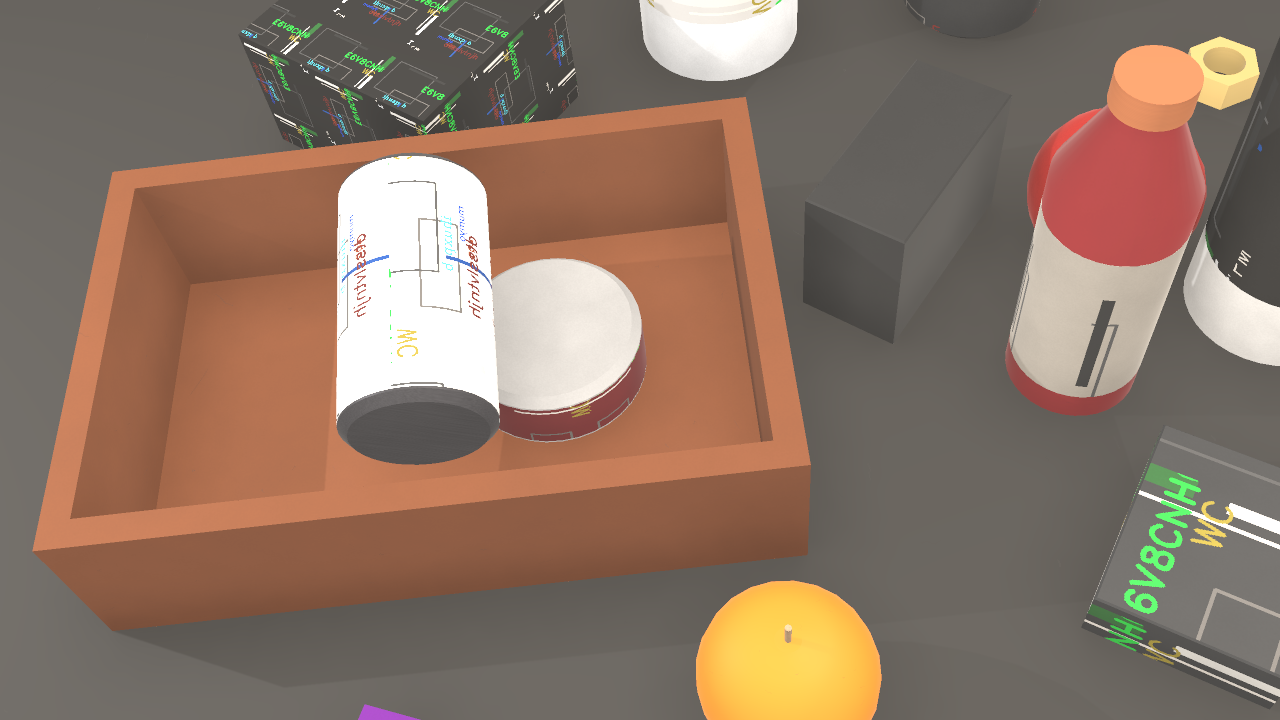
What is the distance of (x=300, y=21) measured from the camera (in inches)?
26.58

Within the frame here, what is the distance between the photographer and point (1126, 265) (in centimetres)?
50.5

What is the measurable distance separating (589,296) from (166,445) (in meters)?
0.21

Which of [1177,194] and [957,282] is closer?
[1177,194]

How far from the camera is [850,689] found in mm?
472

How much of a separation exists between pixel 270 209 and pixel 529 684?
262mm

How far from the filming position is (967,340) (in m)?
0.62

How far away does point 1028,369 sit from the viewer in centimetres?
58.4

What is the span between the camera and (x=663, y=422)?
60.4 centimetres

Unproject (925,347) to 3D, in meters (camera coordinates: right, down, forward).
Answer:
(0.133, -0.006, 0.619)

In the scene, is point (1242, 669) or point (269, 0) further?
point (269, 0)

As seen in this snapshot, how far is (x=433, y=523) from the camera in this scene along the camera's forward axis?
1.694 ft

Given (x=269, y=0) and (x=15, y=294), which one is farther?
(x=269, y=0)

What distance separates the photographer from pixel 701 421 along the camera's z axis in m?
0.60

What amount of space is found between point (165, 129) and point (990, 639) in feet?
1.71

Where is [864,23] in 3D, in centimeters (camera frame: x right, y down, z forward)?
(12.7, -19.0, 75.0)

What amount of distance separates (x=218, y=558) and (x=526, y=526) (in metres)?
0.12
